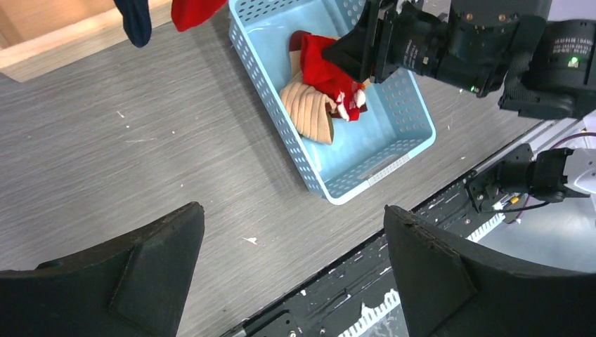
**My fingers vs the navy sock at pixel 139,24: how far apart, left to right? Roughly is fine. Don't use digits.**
Four inches to the left

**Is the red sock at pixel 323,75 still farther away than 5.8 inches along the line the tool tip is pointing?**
Yes

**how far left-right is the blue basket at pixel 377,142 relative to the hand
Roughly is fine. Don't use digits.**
Six inches to the right

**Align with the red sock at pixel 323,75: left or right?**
Right

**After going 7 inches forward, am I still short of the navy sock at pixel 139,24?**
No

